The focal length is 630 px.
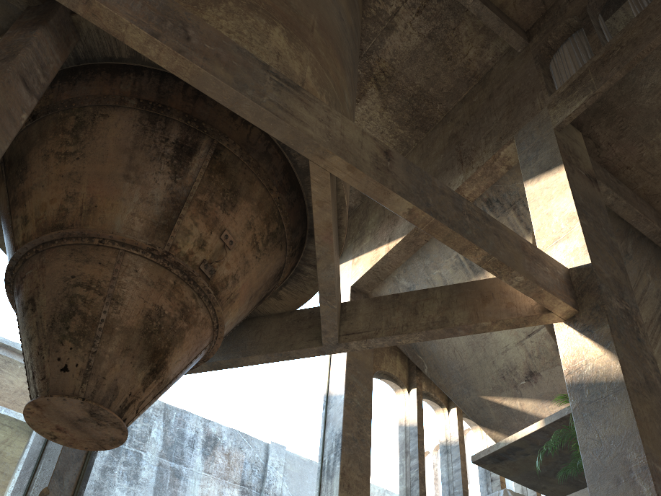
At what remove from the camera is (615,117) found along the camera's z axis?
9.25 m

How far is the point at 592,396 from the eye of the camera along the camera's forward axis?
5931 mm

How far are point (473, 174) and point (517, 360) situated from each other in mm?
2979

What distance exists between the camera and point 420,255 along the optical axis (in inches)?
437

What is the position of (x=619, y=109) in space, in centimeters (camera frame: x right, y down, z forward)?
(400, -189, 917)

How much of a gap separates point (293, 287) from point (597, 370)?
11.4 feet

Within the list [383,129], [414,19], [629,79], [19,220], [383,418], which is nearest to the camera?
[19,220]

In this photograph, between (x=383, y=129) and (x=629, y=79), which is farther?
(x=383, y=129)

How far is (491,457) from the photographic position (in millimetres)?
9670

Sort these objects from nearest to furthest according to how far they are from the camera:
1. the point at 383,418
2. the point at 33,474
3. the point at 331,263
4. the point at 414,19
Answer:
the point at 331,263 → the point at 33,474 → the point at 414,19 → the point at 383,418

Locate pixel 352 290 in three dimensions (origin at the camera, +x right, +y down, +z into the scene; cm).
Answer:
(42, 79, 1181)

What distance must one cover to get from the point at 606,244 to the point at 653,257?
3887 millimetres

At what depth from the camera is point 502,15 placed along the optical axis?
1049cm

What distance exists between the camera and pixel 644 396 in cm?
576

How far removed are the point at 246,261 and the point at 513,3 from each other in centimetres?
697

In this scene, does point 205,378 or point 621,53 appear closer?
point 621,53

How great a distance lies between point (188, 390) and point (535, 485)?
17.8m

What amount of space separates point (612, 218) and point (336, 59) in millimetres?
5477

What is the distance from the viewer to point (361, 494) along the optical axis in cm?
899

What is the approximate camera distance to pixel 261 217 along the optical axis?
6.14 meters

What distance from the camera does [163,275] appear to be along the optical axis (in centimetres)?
534

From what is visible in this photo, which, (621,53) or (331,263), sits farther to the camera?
(621,53)

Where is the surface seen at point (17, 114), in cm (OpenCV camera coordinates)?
(-222, -93, 468)
